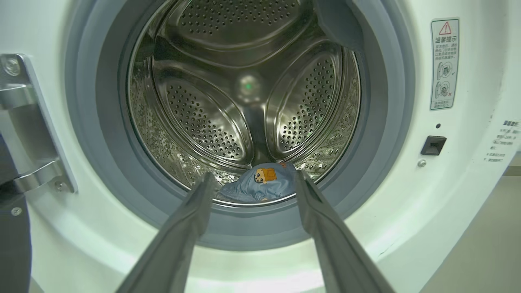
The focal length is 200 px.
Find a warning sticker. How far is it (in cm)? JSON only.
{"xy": [444, 63], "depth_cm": 17.3}
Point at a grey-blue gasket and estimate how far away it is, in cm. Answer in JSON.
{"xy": [382, 122], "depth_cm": 20.0}
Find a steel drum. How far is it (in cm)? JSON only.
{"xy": [244, 81], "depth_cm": 48.9}
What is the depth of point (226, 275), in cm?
27.6
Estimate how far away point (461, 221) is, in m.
0.24
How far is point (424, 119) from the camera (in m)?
0.20
